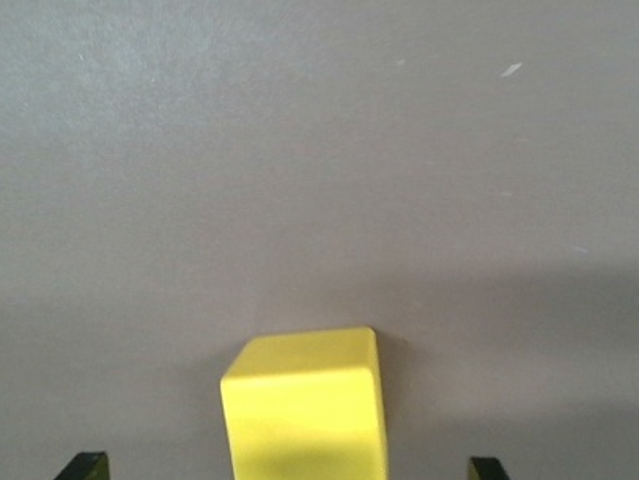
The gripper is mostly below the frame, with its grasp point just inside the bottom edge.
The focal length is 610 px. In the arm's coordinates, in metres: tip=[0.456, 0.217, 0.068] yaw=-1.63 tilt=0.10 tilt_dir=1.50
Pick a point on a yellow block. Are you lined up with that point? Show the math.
Yellow block: at (307, 422)
Spot straight below the gripper: (307, 431)
Gap right in the picture ≈ 0.000 m
Gap up in the picture ≈ 0.003 m
Picture right, in the arm's axes = (cos(yaw), sin(yaw)) = (cos(-1.63), sin(-1.63)) = (-0.059, -0.998)
Picture up, in the arm's axes = (-sin(yaw), cos(yaw)) = (0.998, -0.059)
Move = gap right × picture right + gap up × picture up = 0.000 × (-0.059, -0.998) + 0.003 × (0.998, -0.059) = (0.003, 0.000) m
Goal = tip + move = (0.456, 0.217) + (0.003, 0.000) = (0.459, 0.217) m
Length of the move = √(0.003² + 0.000²) = 0.003 m
Lined up (within 0.02 m)? 0.003 < 0.02, so yes
